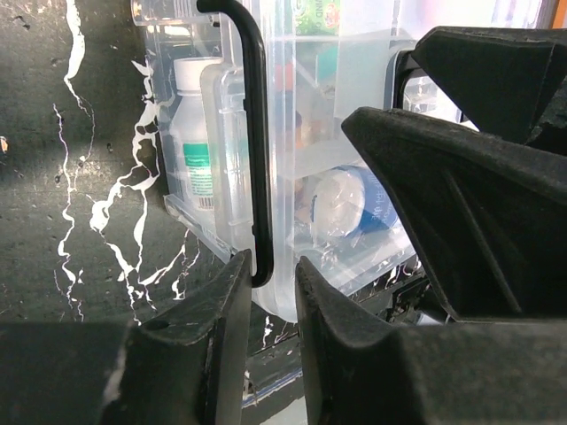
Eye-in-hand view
1. From the wrist camera view, is the white bottle near (x=188, y=130) on the gripper's left side? True or false?
true
2. What lateral offset separates the handle near (x=252, y=43) from the gripper's fingertips? Answer in a sentence.
That's 0.6 cm to the left.
3. Advance the TCP 20 cm along its approach direction: would it remain short of the white bottle near (x=188, y=130)? True or false?
false
4. I need the approach-axis distance from the fingertips to the handle near (x=252, y=43). Answer in a sentence.
That'd be 2.8 cm.
